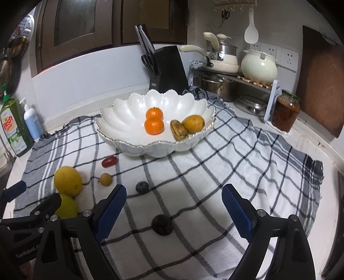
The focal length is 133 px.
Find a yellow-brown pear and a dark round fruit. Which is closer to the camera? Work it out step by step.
Yellow-brown pear: pixel (193, 123), depth ~ 27.8 cm
Dark round fruit: pixel (161, 224), depth ~ 14.5 cm
Depths: 14.5 < 27.8
Closer: dark round fruit
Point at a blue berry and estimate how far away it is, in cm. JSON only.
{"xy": [142, 186], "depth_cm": 19.8}
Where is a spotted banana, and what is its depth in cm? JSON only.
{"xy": [179, 130], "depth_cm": 28.4}
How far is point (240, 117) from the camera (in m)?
0.397
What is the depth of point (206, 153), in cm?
27.9
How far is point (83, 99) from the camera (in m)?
0.424
